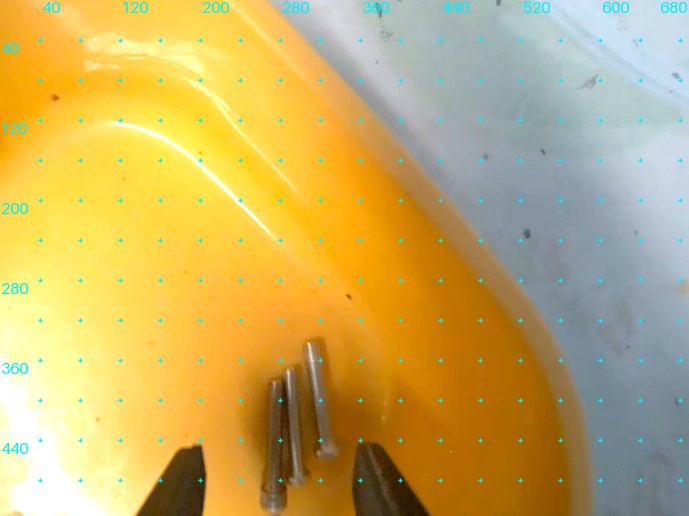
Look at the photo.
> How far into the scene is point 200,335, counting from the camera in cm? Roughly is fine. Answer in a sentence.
That's 12 cm.
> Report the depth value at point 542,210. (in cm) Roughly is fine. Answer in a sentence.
I'd estimate 17 cm.
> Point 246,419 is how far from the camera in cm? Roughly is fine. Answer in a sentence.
It's 13 cm away.
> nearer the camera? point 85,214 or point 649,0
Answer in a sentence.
Point 85,214 is nearer.
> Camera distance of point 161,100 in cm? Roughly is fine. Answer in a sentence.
That's 11 cm.
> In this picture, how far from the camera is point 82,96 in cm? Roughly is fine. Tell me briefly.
Close to 10 cm.
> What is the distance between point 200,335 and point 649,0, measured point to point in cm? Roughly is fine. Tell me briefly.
22 cm
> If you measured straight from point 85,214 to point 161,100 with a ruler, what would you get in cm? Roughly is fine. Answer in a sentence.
They're about 4 cm apart.
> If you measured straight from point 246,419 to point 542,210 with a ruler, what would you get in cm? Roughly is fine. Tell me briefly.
Approximately 13 cm.
